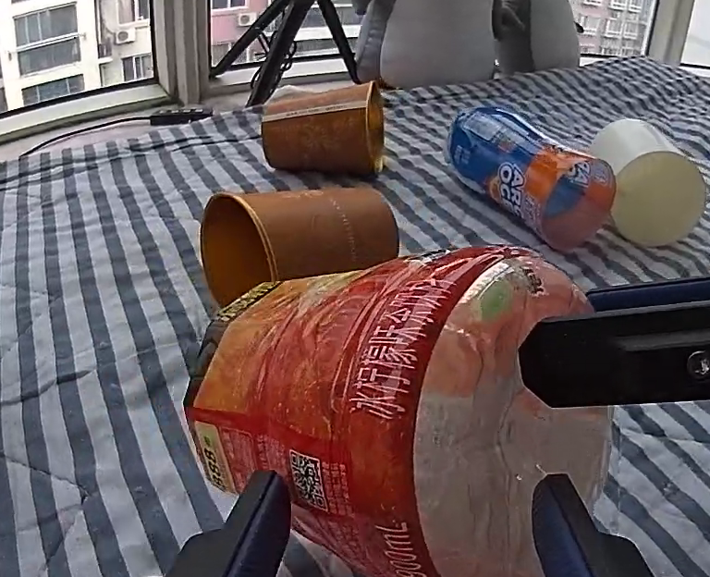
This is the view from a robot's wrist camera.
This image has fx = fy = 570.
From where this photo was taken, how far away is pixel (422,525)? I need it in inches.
About 3.8 in
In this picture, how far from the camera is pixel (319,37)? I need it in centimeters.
About 68.6 cm
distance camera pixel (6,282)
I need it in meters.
About 0.315 m
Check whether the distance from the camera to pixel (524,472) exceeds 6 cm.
Yes
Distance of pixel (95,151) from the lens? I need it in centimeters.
About 47.6 cm
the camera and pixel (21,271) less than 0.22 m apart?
No
